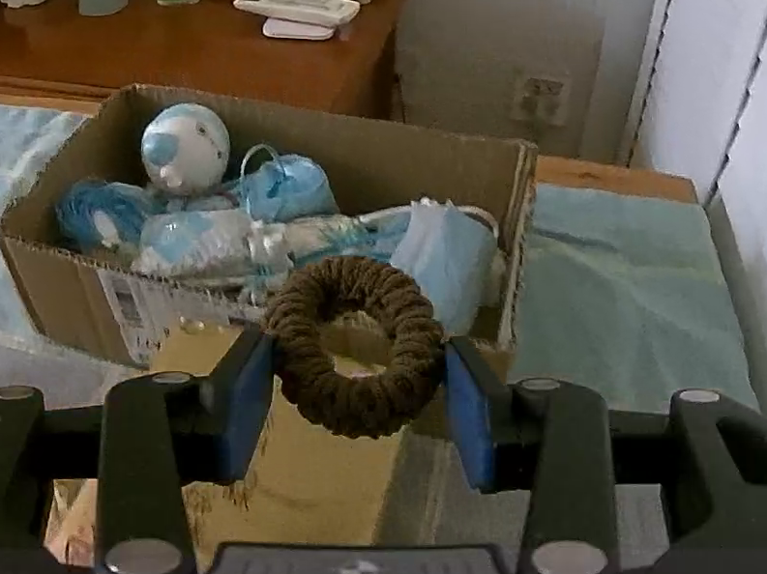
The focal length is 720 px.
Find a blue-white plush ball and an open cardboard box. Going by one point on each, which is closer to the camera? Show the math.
Blue-white plush ball: at (186, 150), depth ~ 35.0 cm
Open cardboard box: at (65, 285), depth ~ 29.4 cm
Comparison: 29.4 < 35.0
Closer to the camera: open cardboard box
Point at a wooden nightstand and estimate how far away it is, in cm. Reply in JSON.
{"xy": [191, 43], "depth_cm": 73.3}
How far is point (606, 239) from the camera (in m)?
0.40
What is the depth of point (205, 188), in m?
0.36
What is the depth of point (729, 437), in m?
0.08
